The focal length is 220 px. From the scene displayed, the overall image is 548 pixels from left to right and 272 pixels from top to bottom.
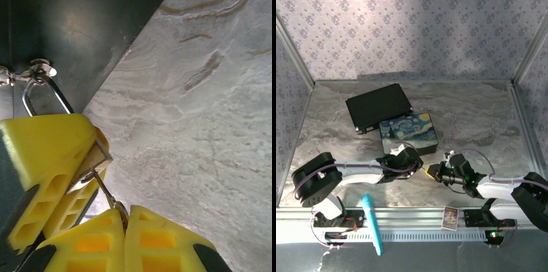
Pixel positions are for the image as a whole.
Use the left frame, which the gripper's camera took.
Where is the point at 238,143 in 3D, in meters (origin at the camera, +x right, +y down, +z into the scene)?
(0.042, 0.003, 0.093)

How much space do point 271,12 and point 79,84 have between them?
4.97 inches

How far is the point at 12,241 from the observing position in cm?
8.0

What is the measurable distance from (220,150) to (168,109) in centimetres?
3.8

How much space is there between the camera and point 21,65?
0.112 meters

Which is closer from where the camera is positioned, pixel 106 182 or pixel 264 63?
pixel 264 63

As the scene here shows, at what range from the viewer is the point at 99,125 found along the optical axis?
21.1 cm

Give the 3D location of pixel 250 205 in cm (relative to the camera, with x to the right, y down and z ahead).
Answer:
(4.7, 2.9, 9.4)

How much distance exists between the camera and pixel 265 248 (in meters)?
0.092

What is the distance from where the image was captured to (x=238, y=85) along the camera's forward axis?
88 mm

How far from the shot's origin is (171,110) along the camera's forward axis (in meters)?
0.123

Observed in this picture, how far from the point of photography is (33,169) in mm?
82

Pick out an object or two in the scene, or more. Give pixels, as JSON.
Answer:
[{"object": "thin key", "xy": [108, 192]}]

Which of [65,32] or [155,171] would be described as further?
[155,171]

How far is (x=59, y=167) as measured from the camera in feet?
0.293

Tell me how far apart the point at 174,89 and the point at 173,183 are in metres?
0.055

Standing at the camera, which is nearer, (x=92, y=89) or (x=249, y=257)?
(x=249, y=257)

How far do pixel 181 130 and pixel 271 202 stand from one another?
51mm
